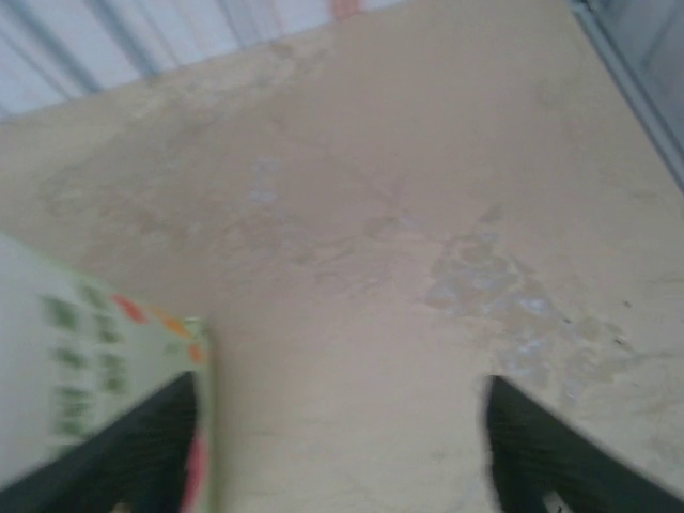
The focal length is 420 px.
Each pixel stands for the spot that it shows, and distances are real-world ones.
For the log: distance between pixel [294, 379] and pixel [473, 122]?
approximately 12.2 in

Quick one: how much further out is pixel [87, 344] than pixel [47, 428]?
approximately 1.4 in

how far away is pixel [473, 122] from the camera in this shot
approximately 17.0 in

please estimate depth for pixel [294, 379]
approximately 14.4 in

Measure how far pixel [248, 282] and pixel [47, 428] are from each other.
approximately 9.9 in

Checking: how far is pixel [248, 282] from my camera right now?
approximately 16.1 in

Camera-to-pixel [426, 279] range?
approximately 14.9 in

